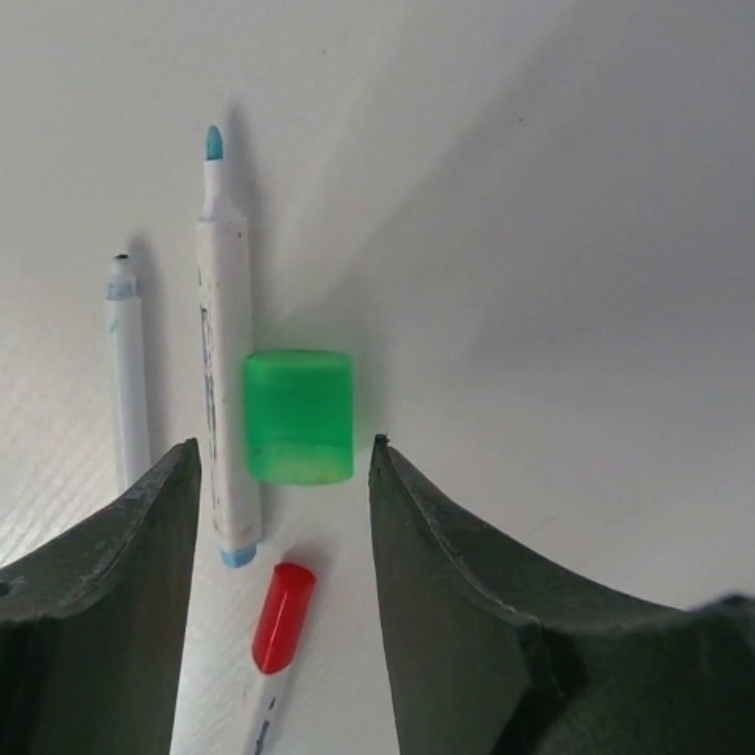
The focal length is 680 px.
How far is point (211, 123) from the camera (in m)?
0.158
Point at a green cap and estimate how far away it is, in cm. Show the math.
Position in the image: (298, 416)
Endpoints: (299, 349), (299, 485)
Size in the image = 485 - 349 = 136 px
Real size: about 3.4 cm
Distance from the camera = focal length * real size / size in the image = 680 * 3.4 / 136 = 17.0 cm
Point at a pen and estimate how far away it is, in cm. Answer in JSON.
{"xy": [227, 378], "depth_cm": 17.1}
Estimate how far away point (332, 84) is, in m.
0.151
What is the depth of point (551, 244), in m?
0.152
